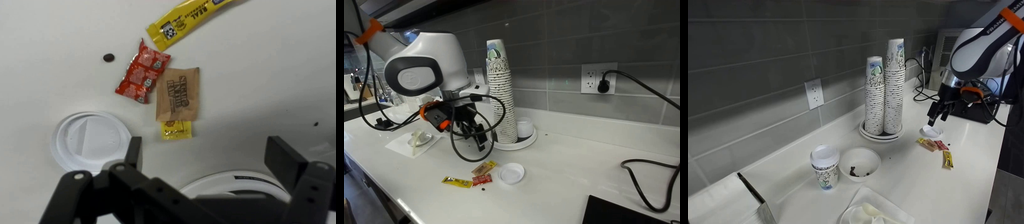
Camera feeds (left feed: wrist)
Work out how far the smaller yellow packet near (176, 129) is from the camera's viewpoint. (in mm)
Estimated at 280 millimeters.

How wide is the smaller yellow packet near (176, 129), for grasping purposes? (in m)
roughly 0.023 meters

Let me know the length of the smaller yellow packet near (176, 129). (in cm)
3.7 centimeters or so.

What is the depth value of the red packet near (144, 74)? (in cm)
24.7 centimeters, roughly.

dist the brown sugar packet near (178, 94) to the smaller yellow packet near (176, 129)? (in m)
0.047 meters or so.

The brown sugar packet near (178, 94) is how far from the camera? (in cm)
Roughly 25.9 centimeters.

